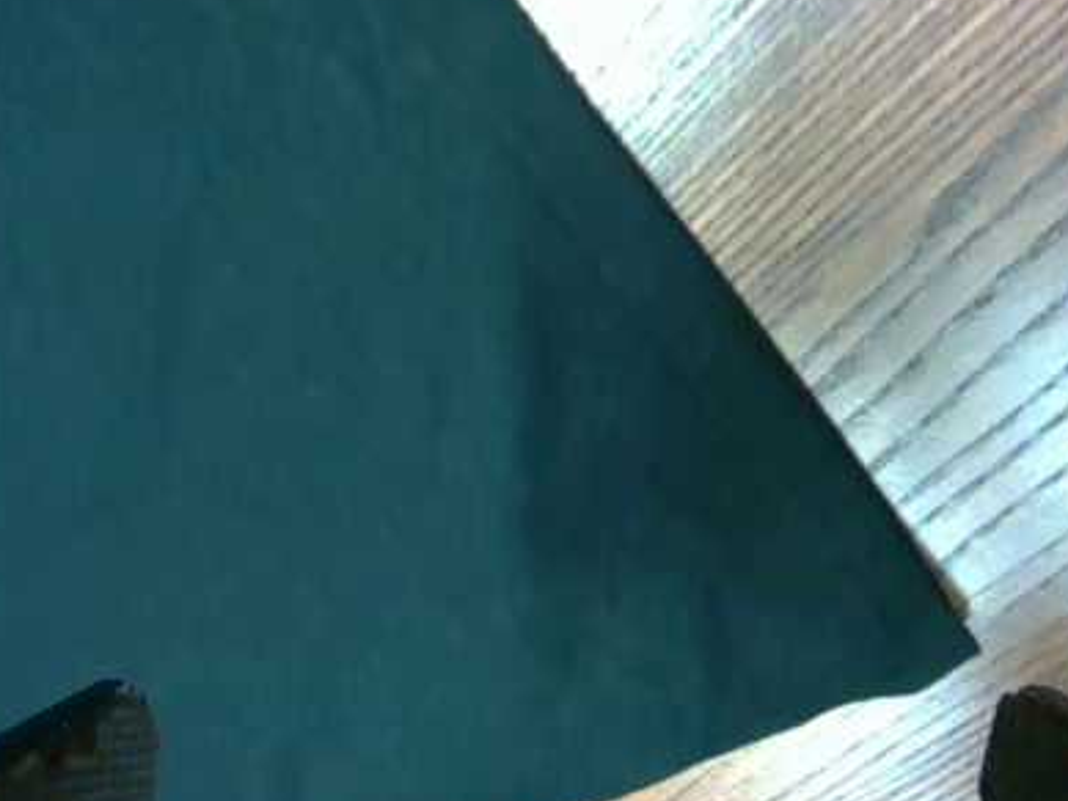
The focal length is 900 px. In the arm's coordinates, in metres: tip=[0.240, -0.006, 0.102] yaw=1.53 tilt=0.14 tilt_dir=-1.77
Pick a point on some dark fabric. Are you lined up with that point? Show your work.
Dark fabric: at (251, 394)
Spot straight below the gripper: (643, 366)
Gap right in the picture ≈ -0.094 m
Gap up in the picture ≈ -0.014 m
Picture right, in the arm's axes = (cos(yaw), sin(yaw)) = (cos(1.53), sin(1.53)) = (0.041, 0.999)
Picture up, in the arm's axes = (-sin(yaw), cos(yaw)) = (-0.999, 0.041)
Move = gap right · picture right + gap up · picture up = -0.094 · (0.041, 0.999) + (-0.014) · (-0.999, 0.041) = (0.010, -0.094) m
Goal = tip + move = (0.240, -0.006) + (0.010, -0.094) = (0.250, -0.100) m
Distance to move = √(0.010² + (-0.094)²) = 0.095 m
Lined up (within 0.02 m)? 0.095 ≥ 0.02, so no
